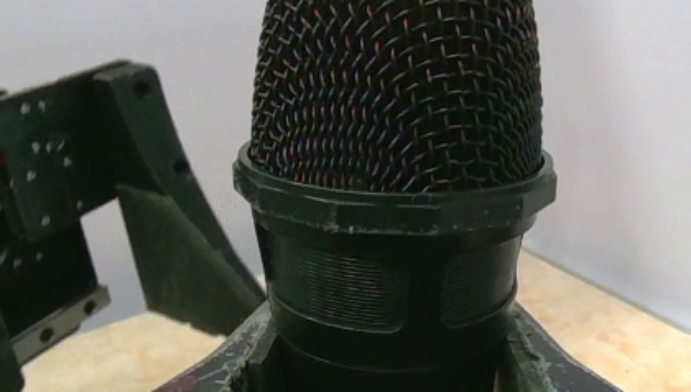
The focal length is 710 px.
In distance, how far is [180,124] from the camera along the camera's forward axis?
2.519 ft

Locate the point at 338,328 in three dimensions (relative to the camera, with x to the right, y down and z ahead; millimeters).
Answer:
(-1, 20, 107)

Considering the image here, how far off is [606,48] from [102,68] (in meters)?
0.556

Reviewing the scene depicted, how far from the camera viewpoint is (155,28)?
727mm

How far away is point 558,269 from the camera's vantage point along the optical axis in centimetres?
80.8

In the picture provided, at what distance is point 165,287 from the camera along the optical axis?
28.3cm

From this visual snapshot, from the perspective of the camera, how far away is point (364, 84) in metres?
0.097

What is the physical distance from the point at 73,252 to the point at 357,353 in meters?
0.208

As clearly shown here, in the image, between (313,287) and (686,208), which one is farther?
(686,208)

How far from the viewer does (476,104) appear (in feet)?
0.319

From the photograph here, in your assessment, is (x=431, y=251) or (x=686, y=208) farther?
(x=686, y=208)

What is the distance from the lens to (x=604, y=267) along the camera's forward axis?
0.760 meters

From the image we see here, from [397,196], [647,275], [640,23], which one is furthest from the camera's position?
[647,275]

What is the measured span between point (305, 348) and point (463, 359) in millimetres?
25

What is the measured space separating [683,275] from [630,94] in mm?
188

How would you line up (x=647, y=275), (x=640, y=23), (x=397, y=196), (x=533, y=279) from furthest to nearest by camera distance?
1. (x=533, y=279)
2. (x=647, y=275)
3. (x=640, y=23)
4. (x=397, y=196)

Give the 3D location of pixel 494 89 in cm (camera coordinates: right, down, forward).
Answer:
(2.1, -1.5, 9.8)

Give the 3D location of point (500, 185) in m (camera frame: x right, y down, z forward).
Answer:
(0.022, -0.001, 0.100)

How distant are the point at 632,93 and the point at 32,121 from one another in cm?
58.5

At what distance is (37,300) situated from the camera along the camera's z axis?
0.898 feet

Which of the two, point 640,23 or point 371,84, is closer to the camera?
point 371,84

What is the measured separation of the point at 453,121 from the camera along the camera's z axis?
0.097 m

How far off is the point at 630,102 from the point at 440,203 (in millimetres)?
655
